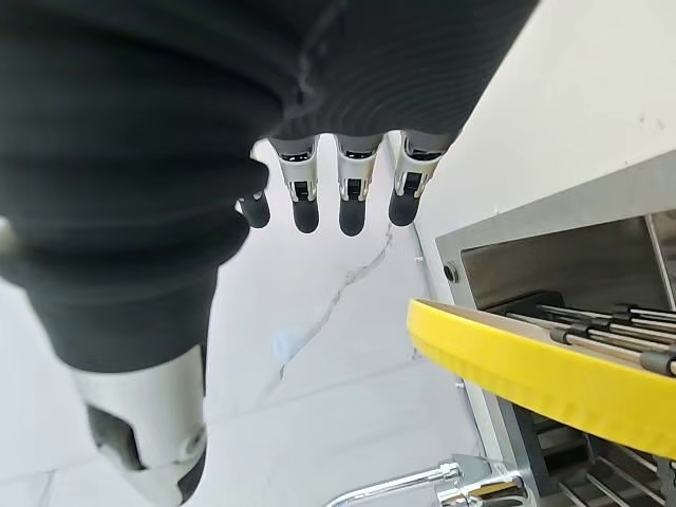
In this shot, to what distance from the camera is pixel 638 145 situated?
148 millimetres

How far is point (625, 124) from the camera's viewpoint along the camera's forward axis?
0.495 ft

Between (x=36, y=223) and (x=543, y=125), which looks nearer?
(x=36, y=223)

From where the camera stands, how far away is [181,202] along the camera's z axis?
57mm

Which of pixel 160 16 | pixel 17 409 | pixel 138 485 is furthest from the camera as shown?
pixel 17 409

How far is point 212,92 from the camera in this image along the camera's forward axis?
0.175ft

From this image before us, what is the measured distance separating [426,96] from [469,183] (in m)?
0.309

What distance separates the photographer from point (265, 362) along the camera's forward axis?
1.795 ft

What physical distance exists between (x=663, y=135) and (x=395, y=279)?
39.6 cm

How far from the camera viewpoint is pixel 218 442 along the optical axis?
557 mm

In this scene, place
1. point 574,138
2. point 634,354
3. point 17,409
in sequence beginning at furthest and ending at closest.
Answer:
1. point 17,409
2. point 574,138
3. point 634,354

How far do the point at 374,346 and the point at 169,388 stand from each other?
0.488 metres

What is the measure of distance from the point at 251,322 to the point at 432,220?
0.327 m

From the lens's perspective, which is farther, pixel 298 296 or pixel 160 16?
pixel 298 296

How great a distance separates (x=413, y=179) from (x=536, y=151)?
0.463 ft

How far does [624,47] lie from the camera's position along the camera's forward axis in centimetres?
13.9

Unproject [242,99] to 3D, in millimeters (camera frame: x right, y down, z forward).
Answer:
(-14, -30, 58)

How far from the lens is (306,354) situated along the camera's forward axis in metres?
0.542

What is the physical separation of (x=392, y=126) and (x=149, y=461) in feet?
0.315

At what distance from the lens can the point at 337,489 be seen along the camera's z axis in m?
0.552

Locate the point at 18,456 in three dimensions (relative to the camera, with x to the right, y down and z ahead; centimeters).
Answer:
(-50.2, 30.6, 54.4)

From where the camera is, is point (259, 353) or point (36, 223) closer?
point (36, 223)

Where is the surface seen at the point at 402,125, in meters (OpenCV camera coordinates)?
(0.020, -0.036, 0.082)
